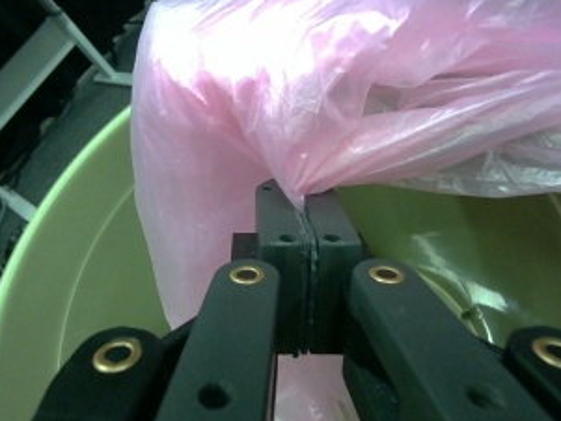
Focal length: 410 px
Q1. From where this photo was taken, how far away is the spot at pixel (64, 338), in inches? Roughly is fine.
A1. 7 in.

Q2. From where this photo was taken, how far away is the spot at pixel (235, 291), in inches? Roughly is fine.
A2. 3 in.

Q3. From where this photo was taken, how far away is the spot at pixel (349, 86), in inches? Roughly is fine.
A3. 4 in.

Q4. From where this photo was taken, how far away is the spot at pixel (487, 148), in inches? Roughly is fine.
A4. 4 in.

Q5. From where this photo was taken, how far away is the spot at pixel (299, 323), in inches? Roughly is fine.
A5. 3 in.

